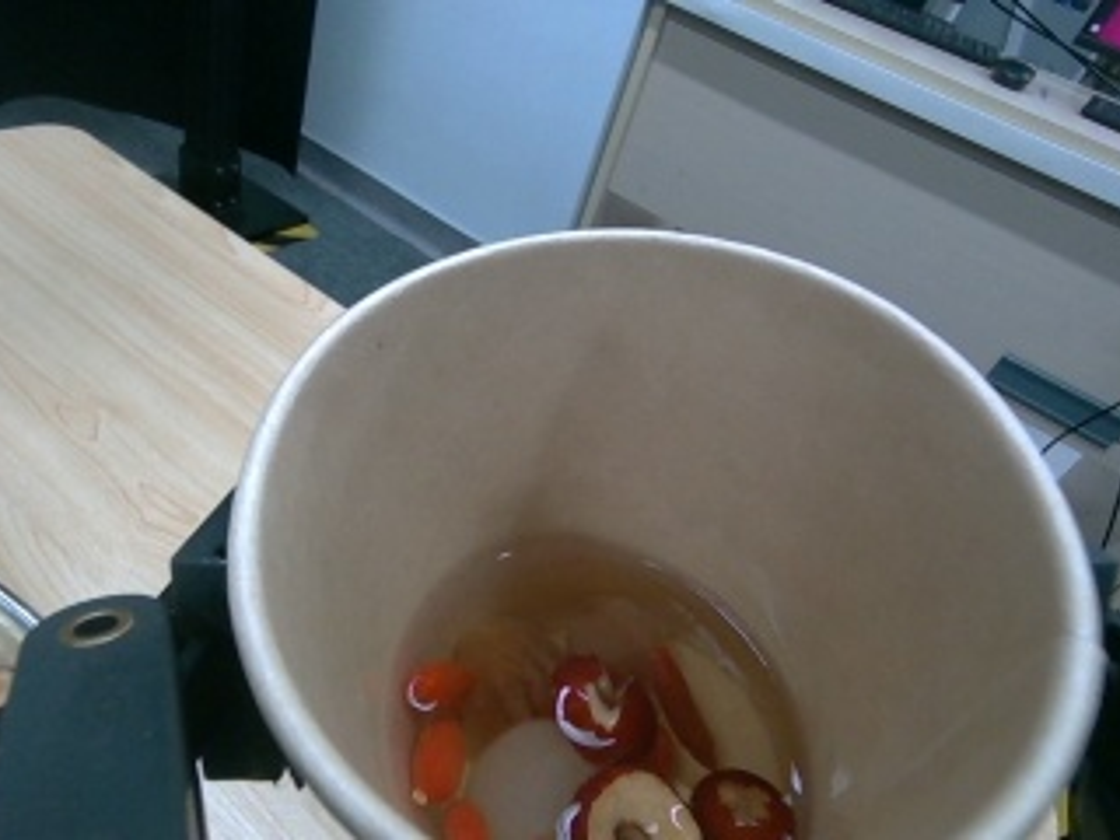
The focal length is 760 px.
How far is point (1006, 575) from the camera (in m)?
0.07
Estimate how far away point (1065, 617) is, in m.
0.07
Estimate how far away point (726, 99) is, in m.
1.33
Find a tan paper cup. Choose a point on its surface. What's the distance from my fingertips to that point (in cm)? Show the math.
Where the fingertips would meet: at (593, 477), depth ~ 11.2 cm
Tan paper cup: at (652, 393), depth ~ 11.7 cm
Ahead = object depth - fingertip depth = 11.7 - 11.2 = 0.5 cm
Right of the fingertips ~ 1.0 cm
Down from the fingertips ~ -1.3 cm
Total distance = sqrt(ahead**2 + right**2 + down**2) = sqrt(0.5**2 + 1.0**2 + (-1.3)**2) = 1.7 cm
